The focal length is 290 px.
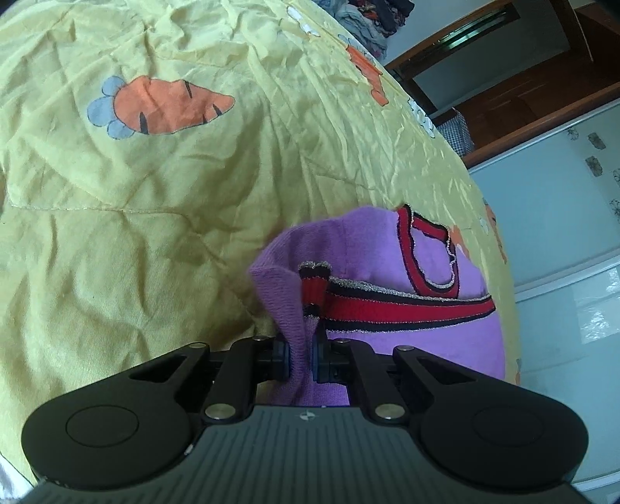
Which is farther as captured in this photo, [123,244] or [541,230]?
[541,230]

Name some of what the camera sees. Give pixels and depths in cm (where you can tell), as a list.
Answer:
- small purple knit garment (411, 322): 22.6 cm
- yellow quilt (155, 217): 12.2 cm
- pale cabinet (562, 233)
- wooden doorway (573, 29)

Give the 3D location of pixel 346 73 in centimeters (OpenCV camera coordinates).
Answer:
(5.5, -25.7, 33.7)

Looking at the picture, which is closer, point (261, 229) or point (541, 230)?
point (261, 229)

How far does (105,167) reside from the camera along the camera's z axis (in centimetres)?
10.9

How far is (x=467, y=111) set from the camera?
2.09 m

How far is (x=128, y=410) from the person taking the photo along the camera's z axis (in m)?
0.06

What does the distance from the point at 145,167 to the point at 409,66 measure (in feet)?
14.12

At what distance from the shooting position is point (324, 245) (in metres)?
0.19

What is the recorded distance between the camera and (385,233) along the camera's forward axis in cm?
24.0

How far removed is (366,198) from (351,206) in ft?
0.10

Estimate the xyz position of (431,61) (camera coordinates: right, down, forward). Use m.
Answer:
(1.693, -2.679, 2.945)

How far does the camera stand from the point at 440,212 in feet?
1.34

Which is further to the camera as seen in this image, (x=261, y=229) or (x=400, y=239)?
(x=400, y=239)

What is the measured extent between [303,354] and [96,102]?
0.17m

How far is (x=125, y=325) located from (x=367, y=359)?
96 mm

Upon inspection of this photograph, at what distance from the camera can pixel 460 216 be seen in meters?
0.48

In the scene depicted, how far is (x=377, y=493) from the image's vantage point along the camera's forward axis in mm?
38
